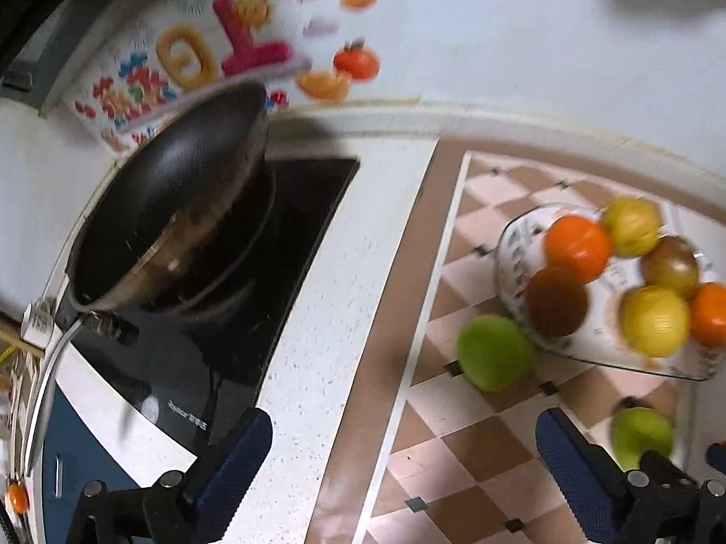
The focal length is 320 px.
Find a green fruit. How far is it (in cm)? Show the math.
Pixel: (495, 353)
Opposite edges: (470, 320), (514, 383)
Size in pixels = √((514 - 470)² + (383 - 320)²) = 77 px
Real size ≈ 5.6 cm
Distance from the camera = focal length × real size / size in pixels = 320 × 5.6 / 77 = 23.3 cm
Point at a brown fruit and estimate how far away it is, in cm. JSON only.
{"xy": [556, 296], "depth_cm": 21.7}
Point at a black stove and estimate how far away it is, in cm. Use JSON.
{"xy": [193, 370], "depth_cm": 29.7}
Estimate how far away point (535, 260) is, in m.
0.28
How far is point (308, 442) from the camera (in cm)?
25.6
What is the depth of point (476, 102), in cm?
32.8
